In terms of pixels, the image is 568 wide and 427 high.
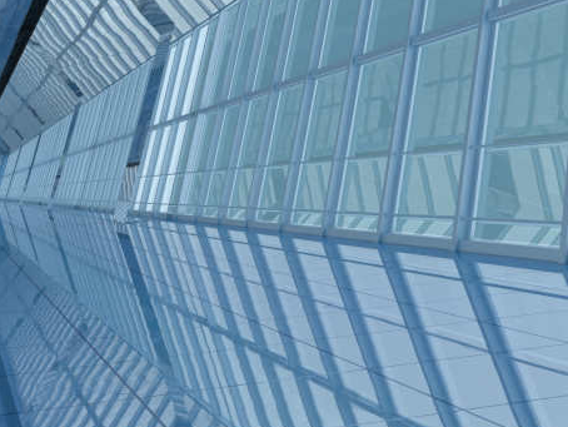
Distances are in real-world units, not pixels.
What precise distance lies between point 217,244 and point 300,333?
829 cm

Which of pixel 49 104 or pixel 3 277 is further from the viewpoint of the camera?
pixel 49 104

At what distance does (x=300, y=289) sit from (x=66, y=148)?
119ft

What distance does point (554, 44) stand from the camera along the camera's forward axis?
38490 millimetres

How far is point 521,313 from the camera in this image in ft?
21.6

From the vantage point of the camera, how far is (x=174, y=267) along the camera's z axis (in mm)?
11523

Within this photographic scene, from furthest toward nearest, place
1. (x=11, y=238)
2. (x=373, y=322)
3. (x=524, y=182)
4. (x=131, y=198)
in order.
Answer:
1. (x=524, y=182)
2. (x=131, y=198)
3. (x=11, y=238)
4. (x=373, y=322)

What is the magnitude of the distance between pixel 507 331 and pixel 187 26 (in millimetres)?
19848

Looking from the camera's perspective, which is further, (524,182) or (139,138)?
(524,182)

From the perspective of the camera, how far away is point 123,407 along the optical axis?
4.75 m

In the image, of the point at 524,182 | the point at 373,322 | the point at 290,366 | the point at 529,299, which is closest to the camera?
the point at 290,366

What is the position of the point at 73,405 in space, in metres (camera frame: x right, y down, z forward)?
(-0.87, 0.73, 4.87)

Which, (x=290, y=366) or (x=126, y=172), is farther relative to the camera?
(x=126, y=172)

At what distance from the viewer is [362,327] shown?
6.47 m

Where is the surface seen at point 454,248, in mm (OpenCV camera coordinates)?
(1633, 287, 11048)

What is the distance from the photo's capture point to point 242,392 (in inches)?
192

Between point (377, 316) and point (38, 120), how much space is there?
169ft

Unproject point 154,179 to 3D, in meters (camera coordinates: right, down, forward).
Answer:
(-2.88, -0.72, 24.85)

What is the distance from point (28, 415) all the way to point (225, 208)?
15997 mm

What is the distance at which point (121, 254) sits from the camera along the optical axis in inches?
552

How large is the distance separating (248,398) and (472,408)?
0.93 metres

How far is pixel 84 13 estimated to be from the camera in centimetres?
1876

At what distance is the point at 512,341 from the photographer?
223 inches
